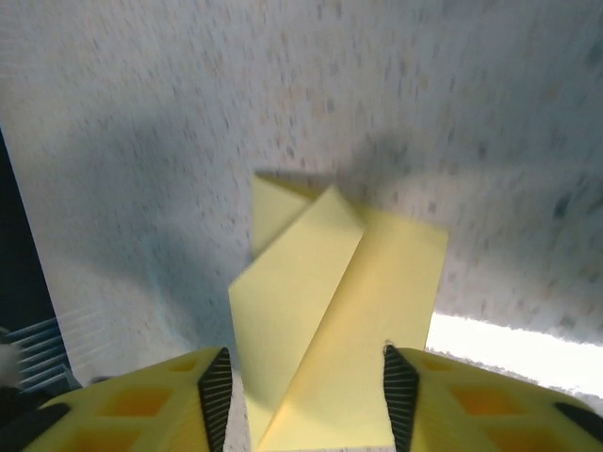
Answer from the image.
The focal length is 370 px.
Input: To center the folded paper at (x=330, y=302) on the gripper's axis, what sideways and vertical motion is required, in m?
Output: 0.010 m to the right, then 0.022 m down
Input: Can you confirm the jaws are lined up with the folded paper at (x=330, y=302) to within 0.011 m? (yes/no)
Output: no
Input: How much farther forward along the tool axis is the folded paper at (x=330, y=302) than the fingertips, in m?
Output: approx. 0.054 m
